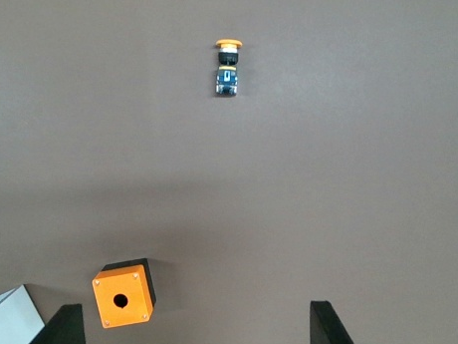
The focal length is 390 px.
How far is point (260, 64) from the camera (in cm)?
58.7
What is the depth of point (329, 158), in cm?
60.3
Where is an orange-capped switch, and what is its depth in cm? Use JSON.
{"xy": [123, 287], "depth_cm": 56.8}
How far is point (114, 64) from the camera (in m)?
0.590
